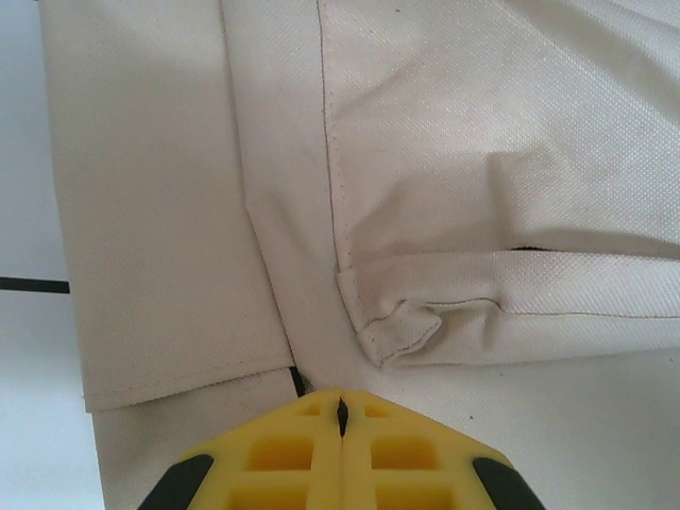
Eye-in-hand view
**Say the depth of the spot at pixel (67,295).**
13.7 centimetres

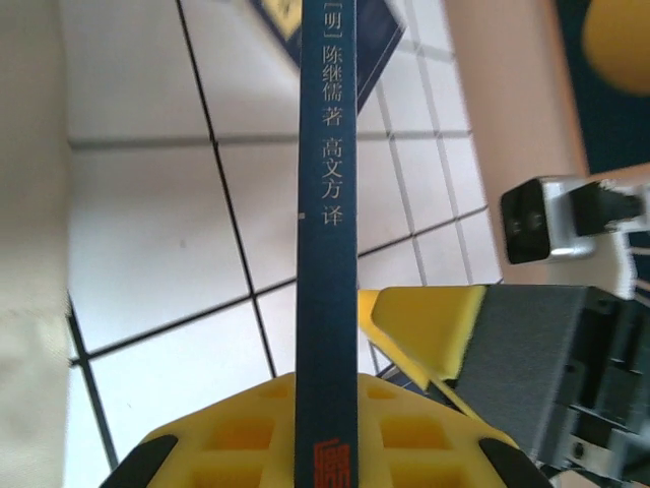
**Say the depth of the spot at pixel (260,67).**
28.7 centimetres

